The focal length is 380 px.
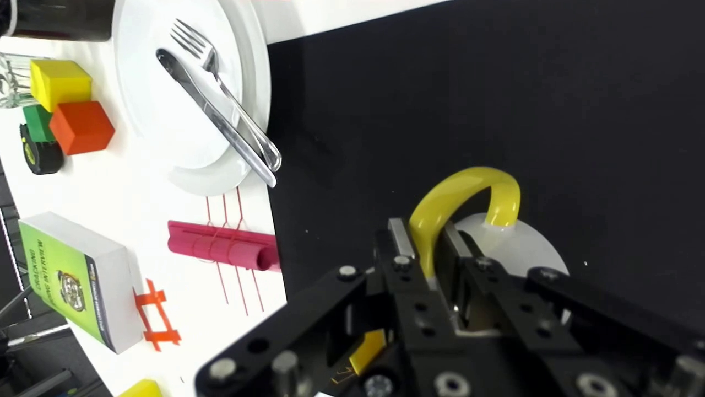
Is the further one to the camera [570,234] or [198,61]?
[198,61]

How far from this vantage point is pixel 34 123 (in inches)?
20.20

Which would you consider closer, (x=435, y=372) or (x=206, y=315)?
(x=435, y=372)

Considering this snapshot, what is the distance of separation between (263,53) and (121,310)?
0.495 m

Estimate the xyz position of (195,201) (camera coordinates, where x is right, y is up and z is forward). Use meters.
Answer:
(-0.181, -0.004, 0.451)

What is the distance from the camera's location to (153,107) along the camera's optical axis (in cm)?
41.8

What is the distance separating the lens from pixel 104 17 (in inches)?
16.69

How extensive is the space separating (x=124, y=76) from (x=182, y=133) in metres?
0.095

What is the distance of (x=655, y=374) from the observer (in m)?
0.091

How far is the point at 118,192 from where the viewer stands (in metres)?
0.540

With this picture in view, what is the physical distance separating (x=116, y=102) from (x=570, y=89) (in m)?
0.505

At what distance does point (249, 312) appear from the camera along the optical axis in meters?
0.455

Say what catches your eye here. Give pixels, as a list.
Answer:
- yellow handle (473, 179)

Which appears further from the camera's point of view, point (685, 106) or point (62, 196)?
point (62, 196)

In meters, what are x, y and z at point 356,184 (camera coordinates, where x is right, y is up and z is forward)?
(0.008, 0.011, 0.322)

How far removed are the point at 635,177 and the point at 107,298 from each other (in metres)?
0.655

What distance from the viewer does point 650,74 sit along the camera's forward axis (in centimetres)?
20.5

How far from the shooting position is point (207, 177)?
0.394 metres
